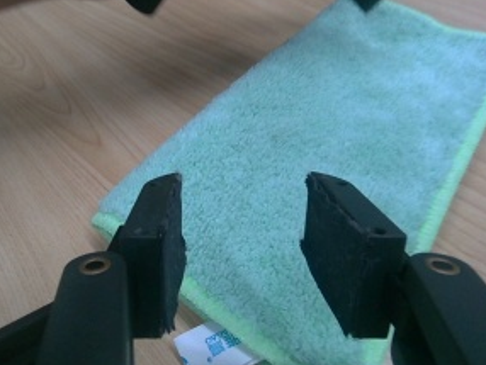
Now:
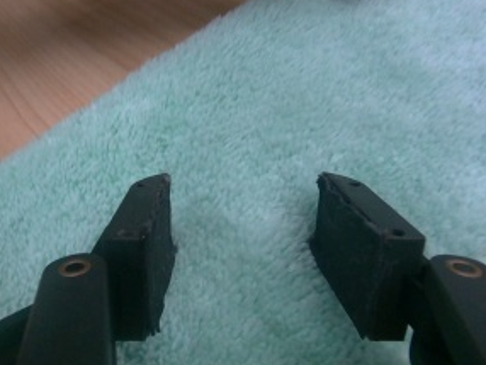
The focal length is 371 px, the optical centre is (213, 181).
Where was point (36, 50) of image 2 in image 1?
[137, 108]
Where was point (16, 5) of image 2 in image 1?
[116, 75]
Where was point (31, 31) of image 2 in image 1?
[131, 94]
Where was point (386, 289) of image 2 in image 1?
on the gripper
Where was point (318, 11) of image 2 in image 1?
[349, 85]
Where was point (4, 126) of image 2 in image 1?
[122, 164]
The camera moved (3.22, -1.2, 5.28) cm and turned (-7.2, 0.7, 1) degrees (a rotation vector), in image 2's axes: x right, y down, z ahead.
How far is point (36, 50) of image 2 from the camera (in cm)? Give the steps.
In image 1: (137, 108)
Lens distortion: small
Corrected for the turn = (137, 108) rotated by (7.2, -0.7, -1) degrees = (128, 59)
Parallax in x = 128 - 36 = 92 px
Pixels from centre = 128 - 213 = -85 px
Depth = (focal length × move right - pixels from centre × move ahead) / parallax = (371 × 3.22 - (-85) × 5.28) / 92 = (1194.62 - (-448.8)) / 92 = 1643.42 / 92 = 17.9 cm
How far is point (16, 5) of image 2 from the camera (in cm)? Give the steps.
In image 1: (116, 75)
Lens distortion: small
Corrected for the turn = (116, 75) rotated by (7.2, -0.7, -1) degrees = (104, 24)
Parallax in x = 104 - 16 = 88 px
Pixels from centre = 104 - 213 = -109 px
Depth = (focal length × move right - pixels from centre × move ahead) / parallax = (371 × 3.22 - (-109) × 5.28) / 88 = (1194.62 - (-575.52)) / 88 = 1770.14 / 88 = 20.1 cm
